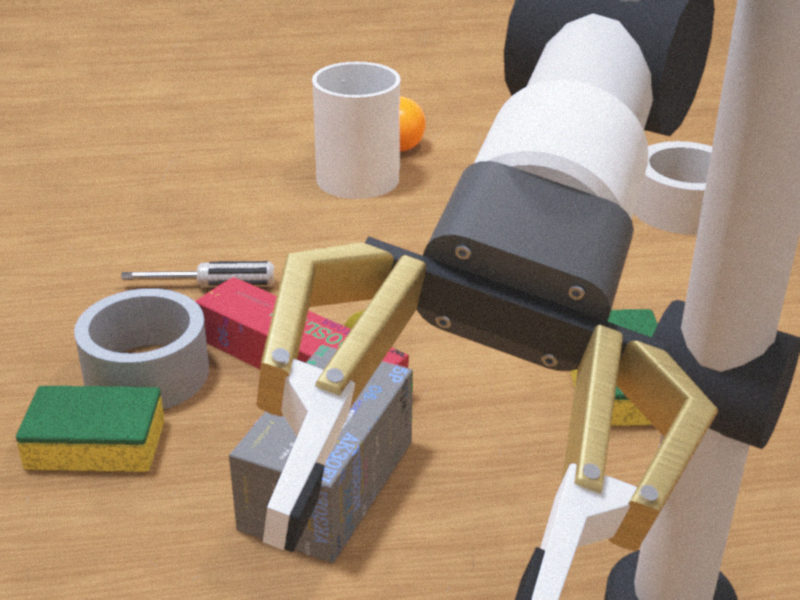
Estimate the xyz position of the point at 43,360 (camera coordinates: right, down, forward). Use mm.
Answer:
(-283, 48, 888)

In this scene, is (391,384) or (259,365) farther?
(259,365)

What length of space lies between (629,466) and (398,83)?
46.3 centimetres

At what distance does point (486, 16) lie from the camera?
154.1 cm

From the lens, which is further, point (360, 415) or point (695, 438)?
point (360, 415)

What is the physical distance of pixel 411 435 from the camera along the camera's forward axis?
0.805 meters

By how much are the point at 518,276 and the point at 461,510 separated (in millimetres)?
458

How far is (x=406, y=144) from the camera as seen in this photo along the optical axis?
1173 mm

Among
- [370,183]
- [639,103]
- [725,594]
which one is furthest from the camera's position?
[370,183]

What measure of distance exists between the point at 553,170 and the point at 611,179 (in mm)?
19

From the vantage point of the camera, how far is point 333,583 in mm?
700

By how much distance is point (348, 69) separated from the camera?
111.9 centimetres

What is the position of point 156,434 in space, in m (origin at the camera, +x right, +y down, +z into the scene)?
(-0.174, 0.096, 0.800)

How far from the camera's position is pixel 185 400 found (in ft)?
2.781

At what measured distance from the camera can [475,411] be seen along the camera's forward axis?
839 millimetres

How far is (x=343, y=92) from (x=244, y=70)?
0.290m

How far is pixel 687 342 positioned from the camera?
541mm
